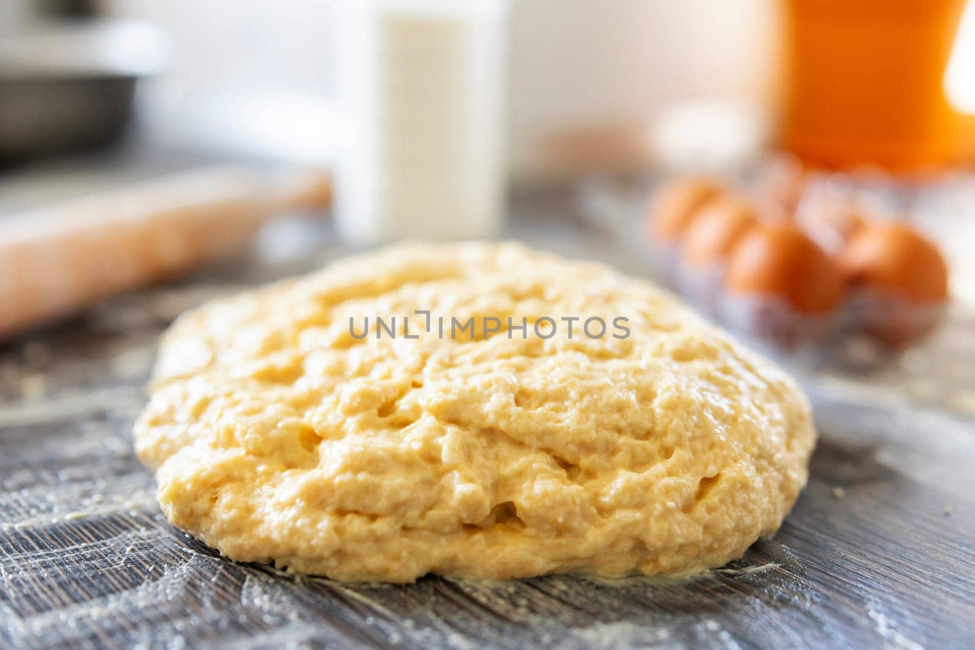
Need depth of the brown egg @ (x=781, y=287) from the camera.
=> 610 mm
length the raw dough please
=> 221 mm
